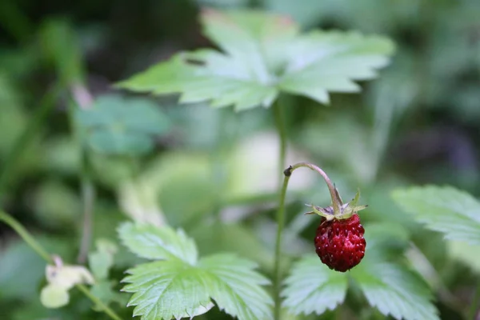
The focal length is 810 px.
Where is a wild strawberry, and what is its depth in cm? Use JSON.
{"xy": [337, 227], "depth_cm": 15.9}
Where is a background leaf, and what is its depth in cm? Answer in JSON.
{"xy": [122, 125], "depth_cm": 24.2}
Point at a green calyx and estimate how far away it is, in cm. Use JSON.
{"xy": [341, 208], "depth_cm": 16.0}
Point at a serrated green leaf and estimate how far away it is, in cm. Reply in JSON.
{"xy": [265, 62], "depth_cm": 21.3}
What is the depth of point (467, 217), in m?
0.179
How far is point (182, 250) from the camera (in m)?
0.177
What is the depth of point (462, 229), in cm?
17.4
